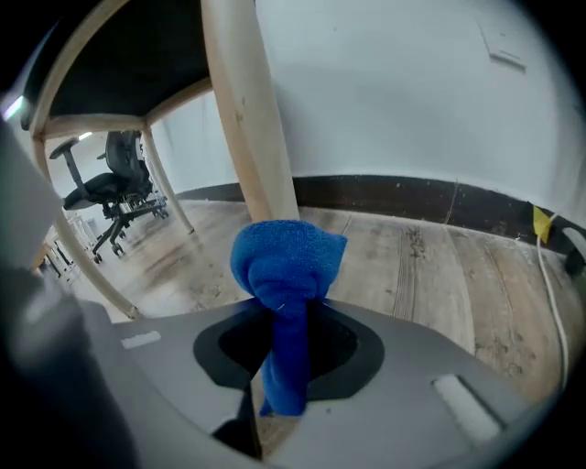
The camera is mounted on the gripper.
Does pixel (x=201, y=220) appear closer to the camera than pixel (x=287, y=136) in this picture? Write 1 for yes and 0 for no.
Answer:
0
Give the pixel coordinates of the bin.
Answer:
I can't find the bin in this picture.
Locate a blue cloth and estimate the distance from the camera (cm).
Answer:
(x=286, y=267), 8.6 cm
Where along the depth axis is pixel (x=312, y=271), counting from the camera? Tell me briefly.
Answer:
8.7 cm.
